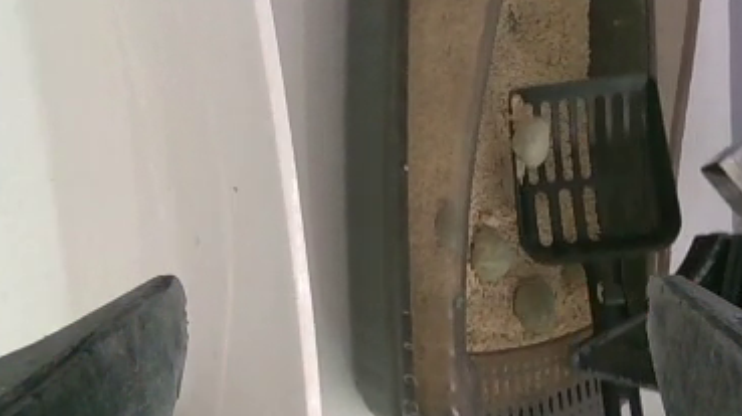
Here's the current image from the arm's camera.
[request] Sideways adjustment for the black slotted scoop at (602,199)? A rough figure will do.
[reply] 12 centimeters to the right
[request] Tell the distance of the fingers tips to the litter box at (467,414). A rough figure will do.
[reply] 28 centimeters
